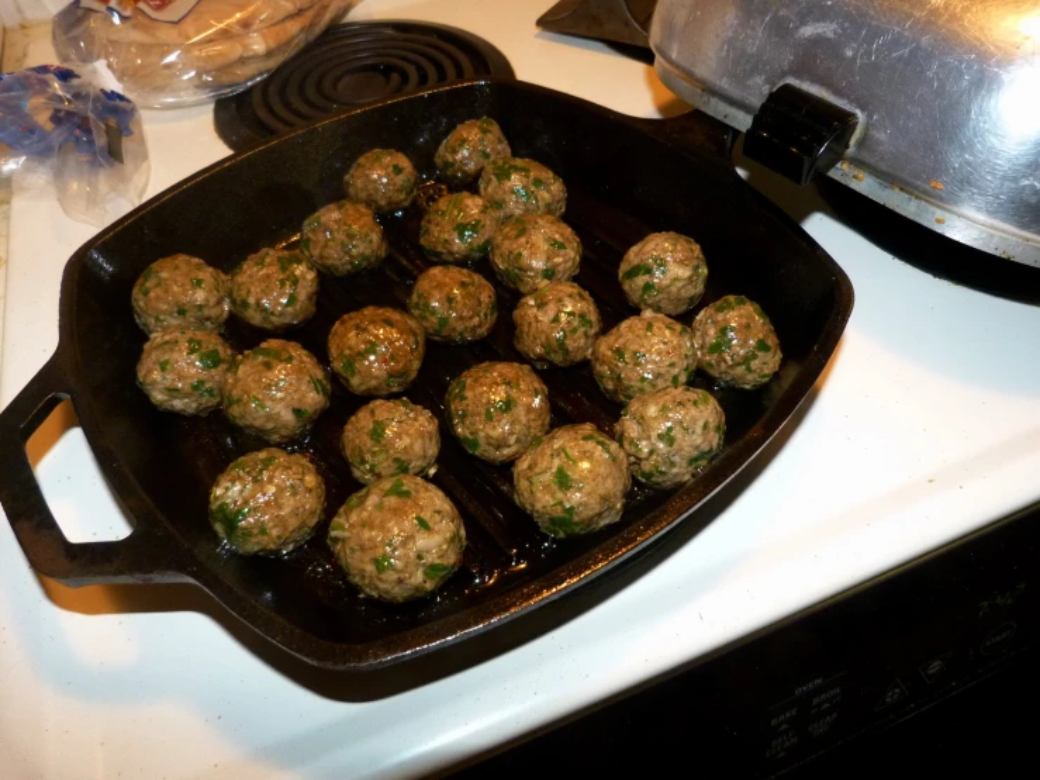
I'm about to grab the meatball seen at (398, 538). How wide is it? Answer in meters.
That'd be about 0.047 m.

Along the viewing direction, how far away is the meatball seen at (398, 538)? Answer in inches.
16.7 in or so.

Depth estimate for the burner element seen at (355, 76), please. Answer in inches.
It's about 25.7 in away.

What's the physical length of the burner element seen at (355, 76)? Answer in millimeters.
around 163 mm

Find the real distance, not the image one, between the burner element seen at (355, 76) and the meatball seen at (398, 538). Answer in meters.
My estimate is 0.333 m.

